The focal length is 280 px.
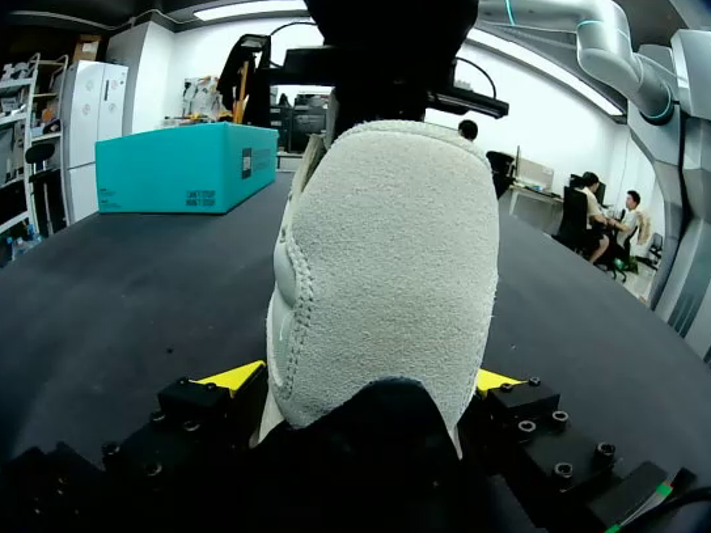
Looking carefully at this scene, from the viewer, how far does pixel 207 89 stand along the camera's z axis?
2.490 meters

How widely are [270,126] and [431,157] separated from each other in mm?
2802

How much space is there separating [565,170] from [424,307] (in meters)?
4.479

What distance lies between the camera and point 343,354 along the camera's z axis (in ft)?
0.210

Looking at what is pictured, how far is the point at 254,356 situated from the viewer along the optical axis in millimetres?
147

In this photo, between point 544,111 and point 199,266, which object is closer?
point 199,266

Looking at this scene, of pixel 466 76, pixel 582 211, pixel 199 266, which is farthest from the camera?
pixel 466 76

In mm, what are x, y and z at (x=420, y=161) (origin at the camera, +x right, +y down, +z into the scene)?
(16, -26, 64)

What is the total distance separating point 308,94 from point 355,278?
9.536 feet

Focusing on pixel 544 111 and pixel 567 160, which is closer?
pixel 544 111

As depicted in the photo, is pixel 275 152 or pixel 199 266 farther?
pixel 275 152

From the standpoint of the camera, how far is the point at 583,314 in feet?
0.728

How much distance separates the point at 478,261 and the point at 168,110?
3999 mm

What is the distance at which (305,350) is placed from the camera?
6.7 centimetres

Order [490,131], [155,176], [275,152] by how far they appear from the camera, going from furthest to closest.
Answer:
[490,131]
[275,152]
[155,176]

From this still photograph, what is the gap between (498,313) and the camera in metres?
0.216

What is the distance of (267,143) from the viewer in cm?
57.0

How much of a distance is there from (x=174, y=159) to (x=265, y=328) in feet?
1.115

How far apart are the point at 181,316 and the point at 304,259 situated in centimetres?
15.2

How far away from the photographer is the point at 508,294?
253 mm

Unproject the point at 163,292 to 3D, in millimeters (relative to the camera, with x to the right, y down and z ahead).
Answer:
(-157, 22, 186)

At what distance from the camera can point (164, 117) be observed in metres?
2.540

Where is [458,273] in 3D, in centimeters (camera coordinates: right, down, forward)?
(2.4, 0.2, 6.2)
